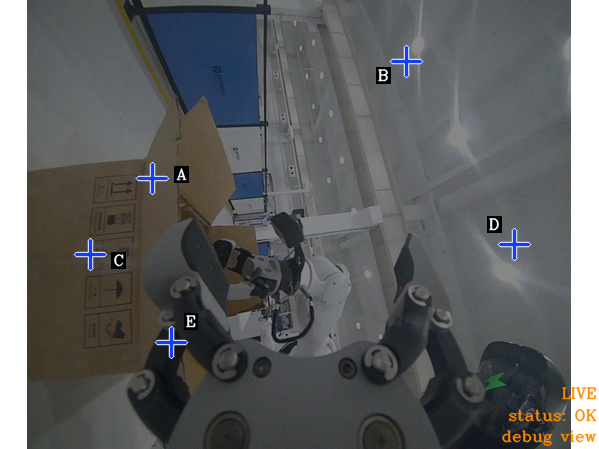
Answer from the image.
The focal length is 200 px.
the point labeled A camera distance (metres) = 0.22
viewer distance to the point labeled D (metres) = 2.74
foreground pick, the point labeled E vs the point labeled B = point labeled E
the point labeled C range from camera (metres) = 0.20
